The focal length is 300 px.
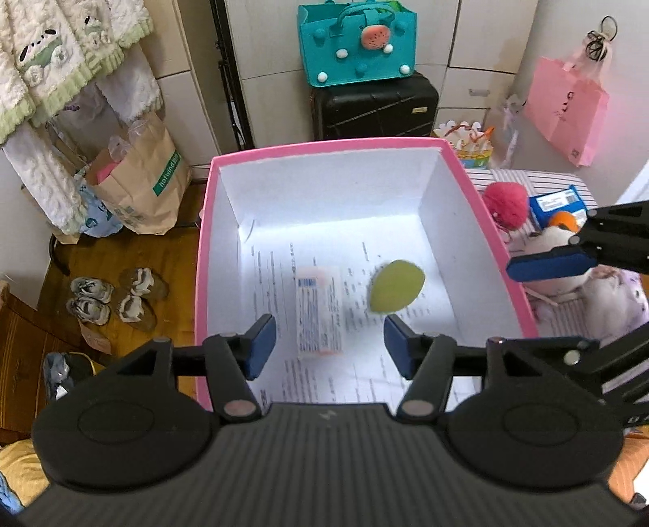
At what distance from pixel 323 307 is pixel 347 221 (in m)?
0.110

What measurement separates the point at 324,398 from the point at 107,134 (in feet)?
4.176

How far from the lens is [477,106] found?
3.423 feet

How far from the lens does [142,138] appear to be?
0.767m

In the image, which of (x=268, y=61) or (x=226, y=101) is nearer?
(x=268, y=61)

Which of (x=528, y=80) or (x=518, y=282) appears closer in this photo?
(x=518, y=282)

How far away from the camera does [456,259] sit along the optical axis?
25.9 cm

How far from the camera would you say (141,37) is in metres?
0.559

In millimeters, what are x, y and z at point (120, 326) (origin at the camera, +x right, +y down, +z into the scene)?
(-793, 291, 935)

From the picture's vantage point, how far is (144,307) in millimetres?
932

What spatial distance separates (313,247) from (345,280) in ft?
0.162

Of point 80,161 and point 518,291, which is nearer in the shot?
point 518,291

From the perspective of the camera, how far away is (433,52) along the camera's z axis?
32.34 inches

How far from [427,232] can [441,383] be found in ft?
0.864

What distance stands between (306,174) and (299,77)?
2.466 ft

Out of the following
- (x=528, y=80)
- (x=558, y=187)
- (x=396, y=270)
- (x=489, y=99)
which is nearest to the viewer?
(x=396, y=270)

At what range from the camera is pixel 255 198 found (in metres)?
0.280

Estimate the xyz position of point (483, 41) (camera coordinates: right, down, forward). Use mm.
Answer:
(553, -743, 778)

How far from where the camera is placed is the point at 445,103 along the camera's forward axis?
40.21 inches

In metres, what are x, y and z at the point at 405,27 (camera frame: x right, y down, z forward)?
(0.196, -0.561, 0.591)

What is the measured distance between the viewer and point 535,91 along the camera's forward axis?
0.752 meters

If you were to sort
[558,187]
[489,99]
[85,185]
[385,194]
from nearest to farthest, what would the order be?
[385,194] → [558,187] → [85,185] → [489,99]

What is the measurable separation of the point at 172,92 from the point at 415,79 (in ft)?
2.721
